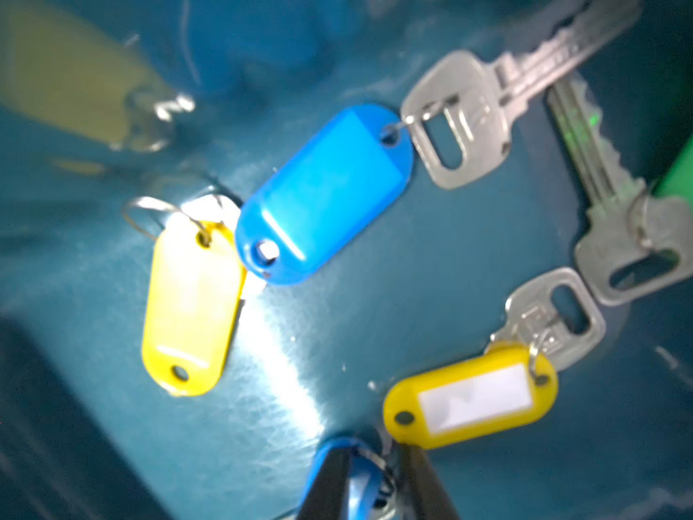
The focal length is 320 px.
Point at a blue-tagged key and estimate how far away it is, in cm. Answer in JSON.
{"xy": [344, 176], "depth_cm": 7.1}
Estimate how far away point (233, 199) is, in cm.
7.9
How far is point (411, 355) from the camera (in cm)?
9.1
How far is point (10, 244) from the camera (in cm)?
7.6
